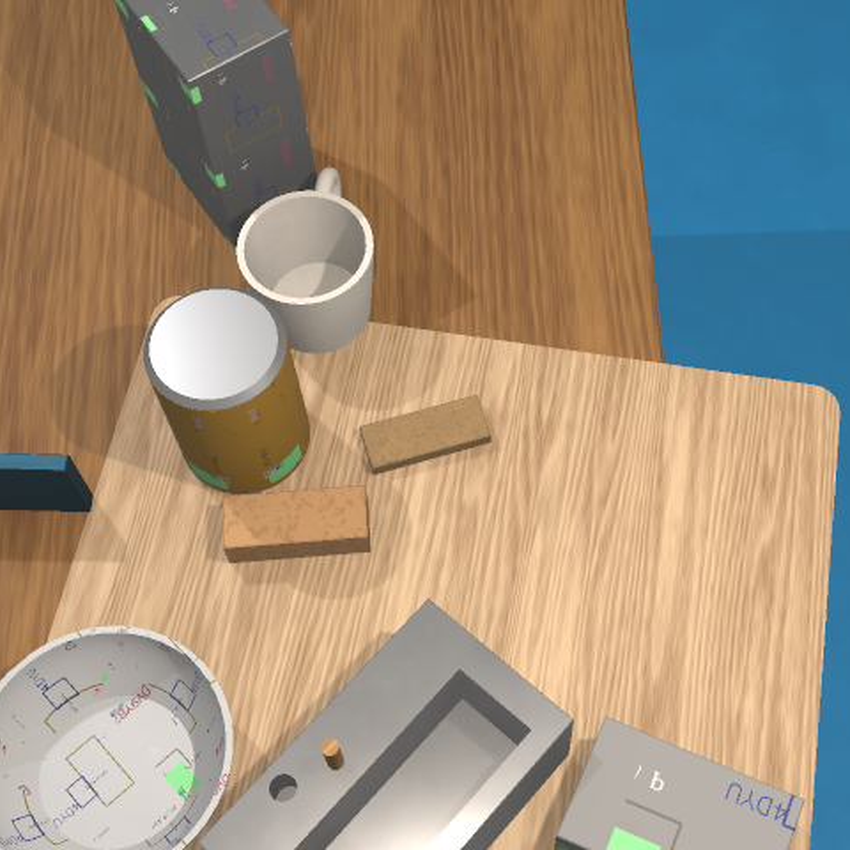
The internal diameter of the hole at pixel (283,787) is 1.3 cm.
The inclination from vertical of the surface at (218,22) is 90 degrees.
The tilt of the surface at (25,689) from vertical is 26 degrees.
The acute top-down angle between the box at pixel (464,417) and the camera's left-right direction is 16 degrees.
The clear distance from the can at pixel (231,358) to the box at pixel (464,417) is 2.9 cm.
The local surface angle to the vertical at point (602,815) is 90 degrees.
